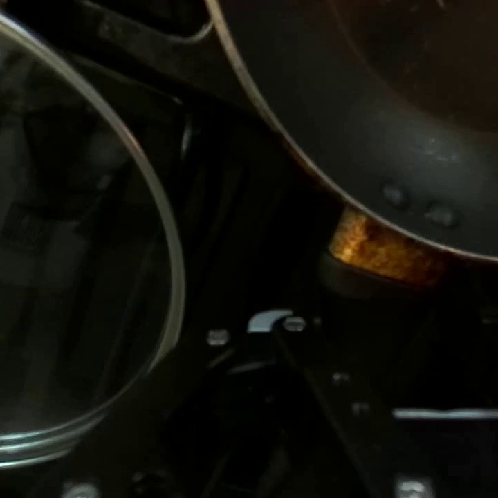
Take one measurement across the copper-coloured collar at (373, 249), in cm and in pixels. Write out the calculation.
Physical size ~ 3.2 cm
Edges: (336, 229), (436, 282)
Size in the image = sqrt((436 - 336)**2 + (282 - 229)**2) = 113 px
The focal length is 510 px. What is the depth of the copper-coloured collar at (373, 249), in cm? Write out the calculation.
Depth = focal length * physical size / size in the image = 510 * 3.2 / 113 = 14.4 cm
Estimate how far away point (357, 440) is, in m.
0.08
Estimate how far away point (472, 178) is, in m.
0.14
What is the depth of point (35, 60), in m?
0.16
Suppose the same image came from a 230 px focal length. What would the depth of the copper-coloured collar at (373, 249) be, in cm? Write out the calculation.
Depth = focal length * physical size / size in the image = 230 * 3.2 / 113 = 6.5 cm
